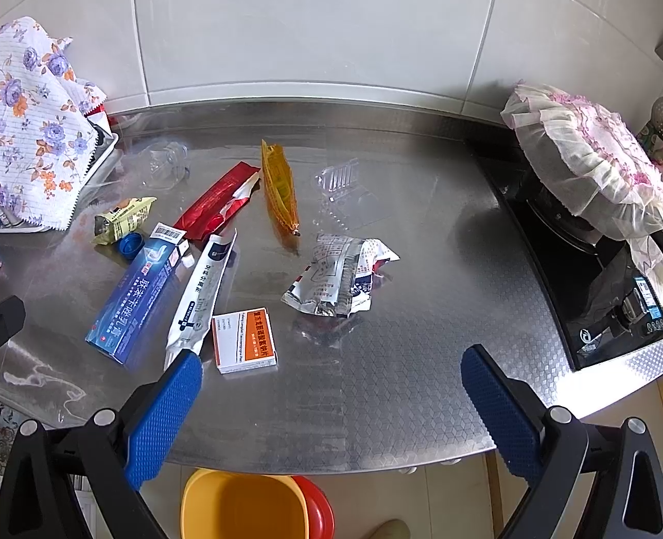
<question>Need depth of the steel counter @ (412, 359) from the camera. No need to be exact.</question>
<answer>I'd say 27cm.</answer>
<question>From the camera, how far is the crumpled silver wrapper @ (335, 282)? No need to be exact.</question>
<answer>Estimated at 26cm.</answer>
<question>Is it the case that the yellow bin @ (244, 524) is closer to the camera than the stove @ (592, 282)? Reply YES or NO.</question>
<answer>NO</answer>
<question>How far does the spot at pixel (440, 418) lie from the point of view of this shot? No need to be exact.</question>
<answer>Estimated at 24cm.</answer>
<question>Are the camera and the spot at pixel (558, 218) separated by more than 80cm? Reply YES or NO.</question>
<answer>NO</answer>
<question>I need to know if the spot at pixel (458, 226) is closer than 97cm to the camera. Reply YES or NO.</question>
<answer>YES</answer>
